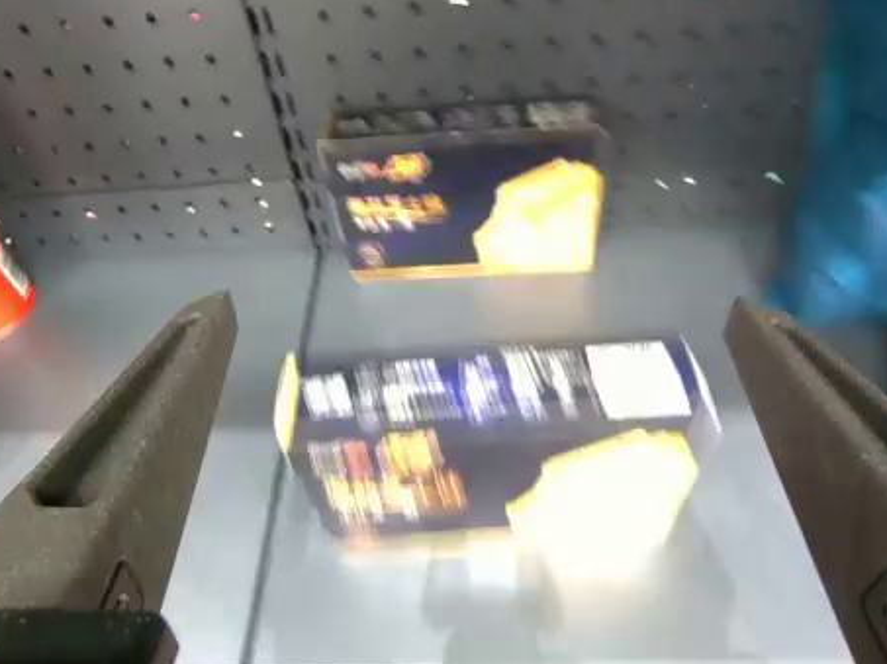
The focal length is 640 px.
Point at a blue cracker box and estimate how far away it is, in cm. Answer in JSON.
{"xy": [466, 181], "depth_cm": 42.4}
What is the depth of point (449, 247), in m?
0.459
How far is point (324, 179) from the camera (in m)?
0.468
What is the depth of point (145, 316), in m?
0.469
